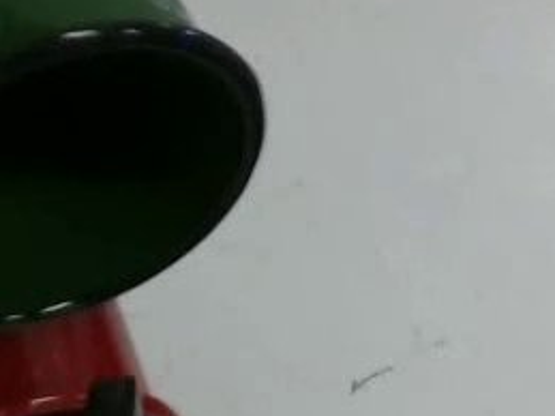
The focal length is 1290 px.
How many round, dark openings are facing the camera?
There is one.

Camera-to-pixel (x=468, y=82) range? Use inches.
25.1

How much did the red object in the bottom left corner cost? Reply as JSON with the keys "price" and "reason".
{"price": null, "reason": "The photo can't show what the object cost."}

Which object has the greater depth, pixel (x=159, y=305) or pixel (x=48, y=236)?
pixel (x=159, y=305)

distance camera the dark green mug @ (x=54, y=149)
Use inches.
12.3

Is it the case that pixel (x=373, y=67) lies farther from the camera than pixel (x=320, y=320)? (yes/no)
Yes.

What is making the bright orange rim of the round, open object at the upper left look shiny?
The rim is not orange but very dark, nearly black, with light reflecting off it.

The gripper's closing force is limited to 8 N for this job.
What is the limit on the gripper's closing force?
The closing force is limited to 8 N.

